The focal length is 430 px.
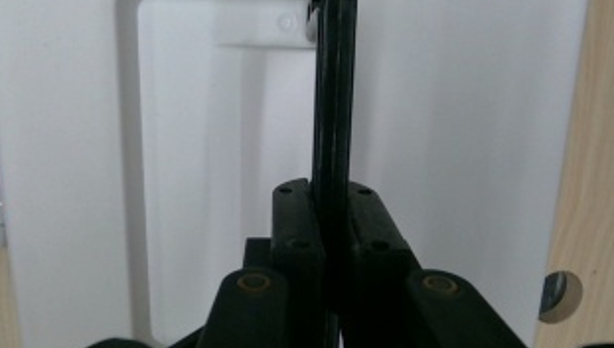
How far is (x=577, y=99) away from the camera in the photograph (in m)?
0.351

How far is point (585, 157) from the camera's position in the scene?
36.3 cm

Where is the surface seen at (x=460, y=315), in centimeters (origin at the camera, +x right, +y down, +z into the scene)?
(2.2, 2.1, 6.4)

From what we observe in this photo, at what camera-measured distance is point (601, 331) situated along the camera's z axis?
1.322ft

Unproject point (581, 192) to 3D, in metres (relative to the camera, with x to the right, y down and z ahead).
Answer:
(0.226, 0.016, 0.369)

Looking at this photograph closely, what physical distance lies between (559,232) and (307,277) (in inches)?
14.36

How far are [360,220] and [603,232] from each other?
0.383 meters

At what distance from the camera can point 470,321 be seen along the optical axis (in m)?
0.063

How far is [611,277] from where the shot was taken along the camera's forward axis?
0.393 m

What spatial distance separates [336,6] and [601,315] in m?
0.439

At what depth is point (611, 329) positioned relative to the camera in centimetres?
40.5

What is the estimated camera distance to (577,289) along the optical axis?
0.389 m

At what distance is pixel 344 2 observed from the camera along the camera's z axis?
0.263ft

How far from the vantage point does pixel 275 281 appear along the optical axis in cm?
7.0

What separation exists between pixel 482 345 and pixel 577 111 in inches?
14.09

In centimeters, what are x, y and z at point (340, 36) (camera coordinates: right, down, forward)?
(0.6, -2.6, 8.2)
